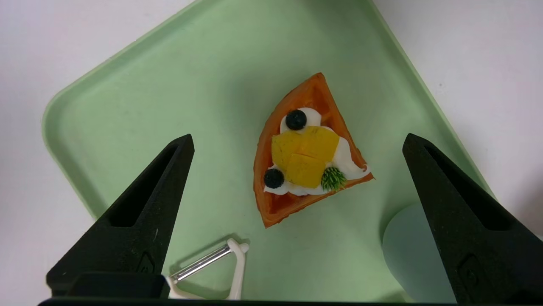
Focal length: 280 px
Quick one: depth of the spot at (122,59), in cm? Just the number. 21.7
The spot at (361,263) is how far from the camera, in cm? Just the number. 22.1
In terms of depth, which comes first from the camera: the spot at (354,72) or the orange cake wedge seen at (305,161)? orange cake wedge seen at (305,161)
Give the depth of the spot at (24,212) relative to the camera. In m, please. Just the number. 0.223
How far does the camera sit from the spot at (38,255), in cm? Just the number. 22.4
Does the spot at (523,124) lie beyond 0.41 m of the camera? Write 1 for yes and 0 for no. 0
